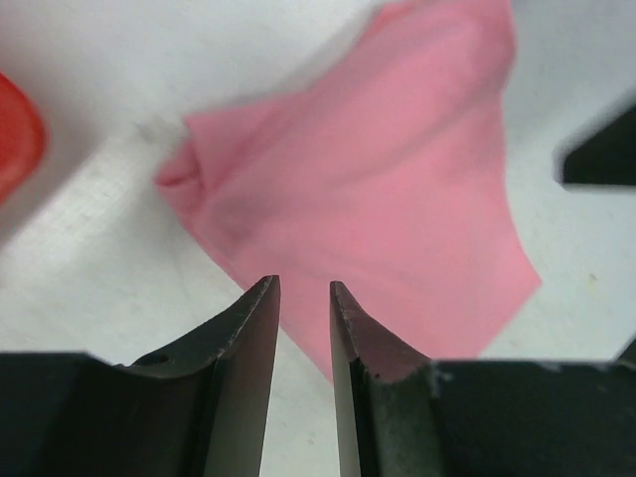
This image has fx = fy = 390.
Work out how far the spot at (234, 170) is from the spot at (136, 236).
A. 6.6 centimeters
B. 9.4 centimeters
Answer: A
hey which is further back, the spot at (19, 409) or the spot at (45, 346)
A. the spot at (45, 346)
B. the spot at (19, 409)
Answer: A
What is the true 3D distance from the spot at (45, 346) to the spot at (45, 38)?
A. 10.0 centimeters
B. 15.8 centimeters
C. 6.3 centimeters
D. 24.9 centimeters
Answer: B
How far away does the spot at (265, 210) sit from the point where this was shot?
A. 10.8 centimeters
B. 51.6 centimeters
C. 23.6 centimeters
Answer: C
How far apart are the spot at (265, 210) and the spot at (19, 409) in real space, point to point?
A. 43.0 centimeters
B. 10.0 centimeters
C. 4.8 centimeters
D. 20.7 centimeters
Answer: D
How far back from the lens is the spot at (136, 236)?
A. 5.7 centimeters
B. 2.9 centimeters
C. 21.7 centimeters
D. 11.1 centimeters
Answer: C
